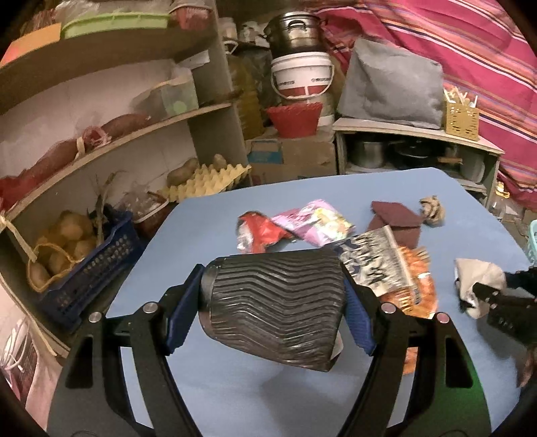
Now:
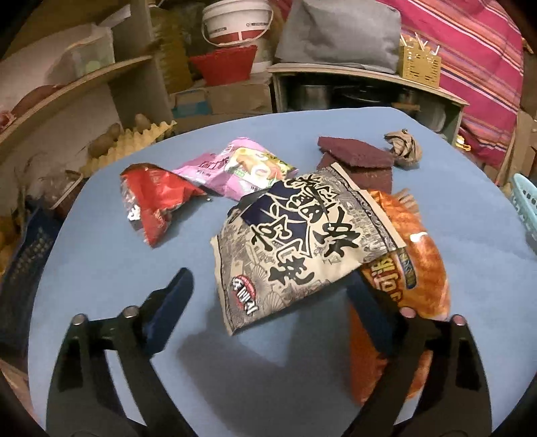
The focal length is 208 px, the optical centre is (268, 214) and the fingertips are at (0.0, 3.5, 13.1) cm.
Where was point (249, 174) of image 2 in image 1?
[324, 227]
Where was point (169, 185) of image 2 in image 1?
[269, 228]
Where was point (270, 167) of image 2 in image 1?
[338, 224]
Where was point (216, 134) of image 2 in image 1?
[295, 190]
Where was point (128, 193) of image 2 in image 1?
[243, 231]
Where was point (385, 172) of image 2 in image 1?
[415, 230]
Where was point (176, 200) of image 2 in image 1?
[273, 239]
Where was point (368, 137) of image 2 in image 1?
[408, 200]
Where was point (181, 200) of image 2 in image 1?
[276, 239]
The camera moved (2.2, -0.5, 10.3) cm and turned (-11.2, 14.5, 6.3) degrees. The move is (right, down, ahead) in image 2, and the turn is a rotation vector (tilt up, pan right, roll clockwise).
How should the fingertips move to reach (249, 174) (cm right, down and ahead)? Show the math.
In image 1: (324, 227)
Lens distortion: too large to triangulate
Depth ≈ 19.0 cm
Right of the camera = (x - centre x) × depth / focal length = (249 - 268) × 19.0 / 208 = -1.7 cm
Down from the camera = (y - centre y) × depth / focal length = (174 - 214) × 19.0 / 208 = -3.7 cm
From the fingertips = (right, down, depth) - fingertips = (-1.7, -3.7, 19.0) - (0.0, 3.5, 13.1) = (-1.7, -7.2, 5.9) cm
Between the fingers? no
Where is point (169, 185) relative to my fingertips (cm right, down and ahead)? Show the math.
In image 1: (269, 228)
Lens distortion: too large to triangulate
Depth ≈ 18.3 cm
Right of the camera ≈ -9.5 cm
Down from the camera ≈ -2.8 cm
From the fingertips = (right, down, depth) - fingertips = (-9.5, -2.8, 18.3) - (0.0, 3.5, 13.1) = (-9.5, -6.3, 5.2) cm
Between the fingers? no
